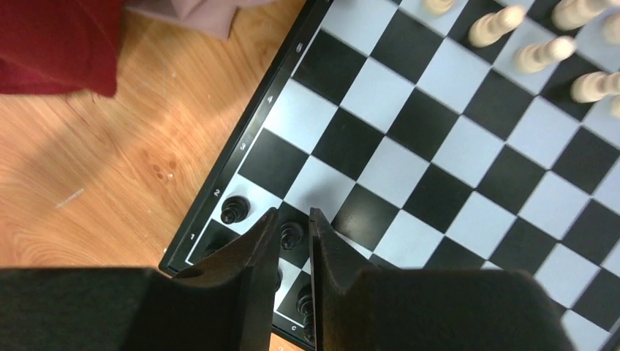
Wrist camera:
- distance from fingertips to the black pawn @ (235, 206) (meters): 0.049
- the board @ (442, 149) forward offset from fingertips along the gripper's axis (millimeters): 49
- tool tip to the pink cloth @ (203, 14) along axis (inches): 3.6
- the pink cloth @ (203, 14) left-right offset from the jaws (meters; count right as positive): -0.050
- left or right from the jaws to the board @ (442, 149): right
